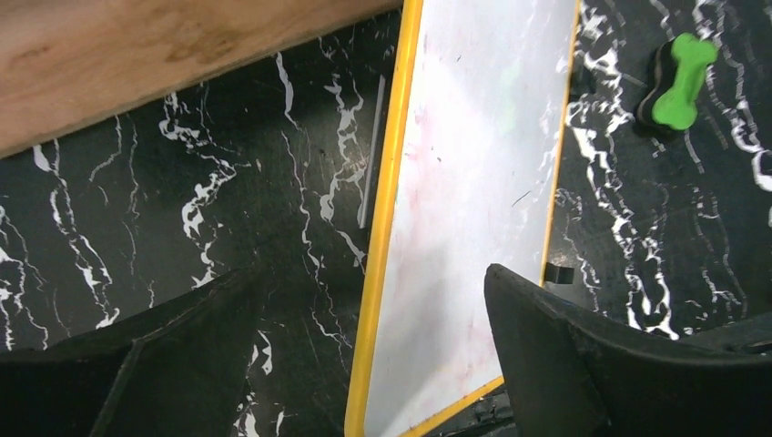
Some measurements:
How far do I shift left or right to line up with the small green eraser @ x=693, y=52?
25.0 centimetres right
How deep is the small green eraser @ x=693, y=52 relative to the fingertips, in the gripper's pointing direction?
21.7 centimetres
